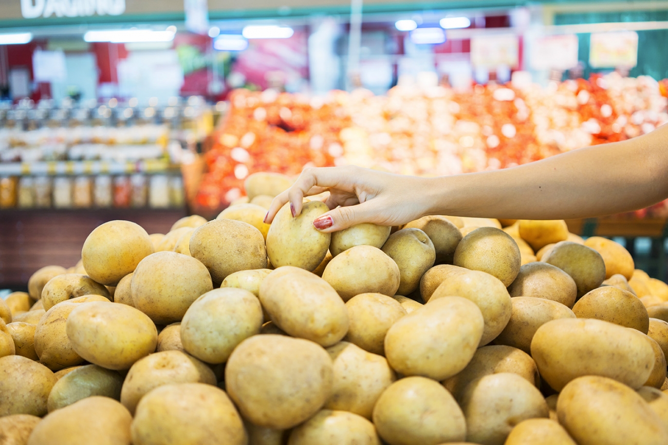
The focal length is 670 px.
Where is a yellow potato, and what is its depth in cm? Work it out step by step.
Location: (591, 351)
Opposite edges: (531, 346), (654, 357)
Apparent size = √((654 - 531)² + (357 - 346)²) = 123 px
Actual size ≈ 11.0 cm
Distance = focal length · actual size / apparent size = 670 · 11.0 / 123 = 59.9 cm
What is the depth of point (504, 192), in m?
0.76
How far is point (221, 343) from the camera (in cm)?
60.4
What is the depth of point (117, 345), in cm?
61.7
